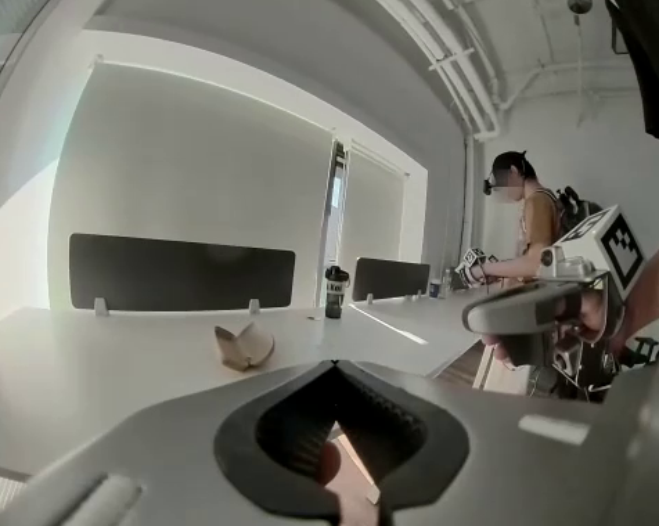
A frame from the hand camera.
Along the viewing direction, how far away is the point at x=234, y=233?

87.5 cm

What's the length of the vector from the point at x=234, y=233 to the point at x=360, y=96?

108.2 cm

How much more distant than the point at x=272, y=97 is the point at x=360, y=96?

19.8 cm

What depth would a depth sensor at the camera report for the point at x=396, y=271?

125.6 cm

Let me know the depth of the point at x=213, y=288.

68.1 cm

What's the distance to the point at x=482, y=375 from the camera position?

126.0 cm

